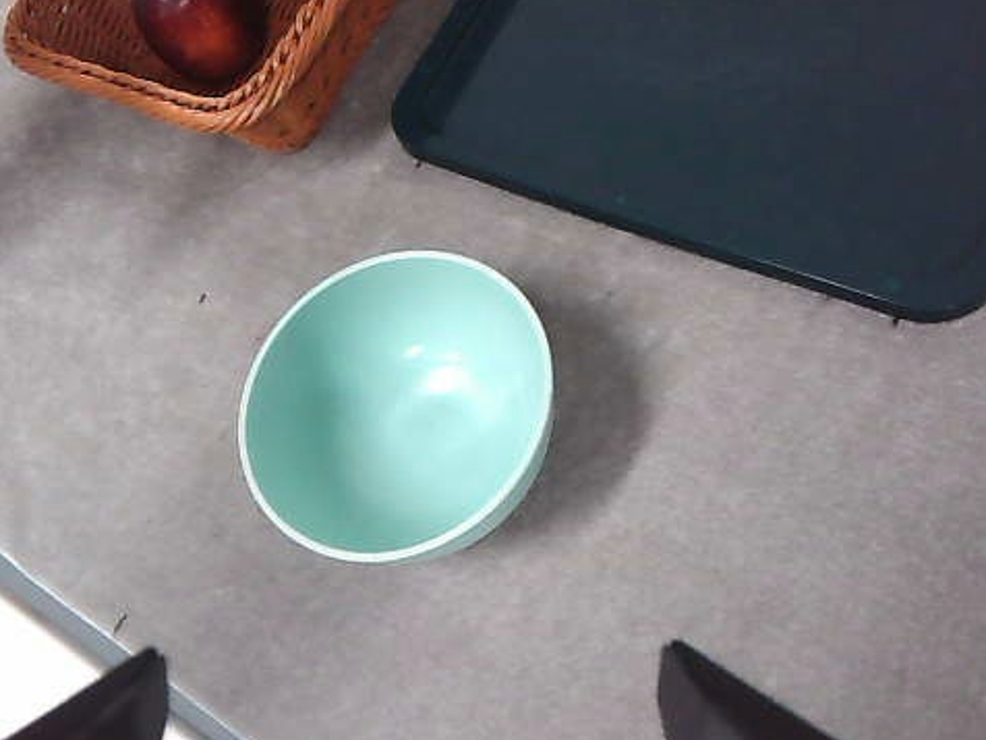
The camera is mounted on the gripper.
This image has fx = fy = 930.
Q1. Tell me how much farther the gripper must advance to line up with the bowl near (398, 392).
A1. Approximately 270mm.

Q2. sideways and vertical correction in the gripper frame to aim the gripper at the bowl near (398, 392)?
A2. Left: 6mm / down: 47mm.

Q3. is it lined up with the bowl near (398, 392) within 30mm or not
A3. No

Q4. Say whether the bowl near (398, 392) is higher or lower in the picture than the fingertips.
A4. Higher.

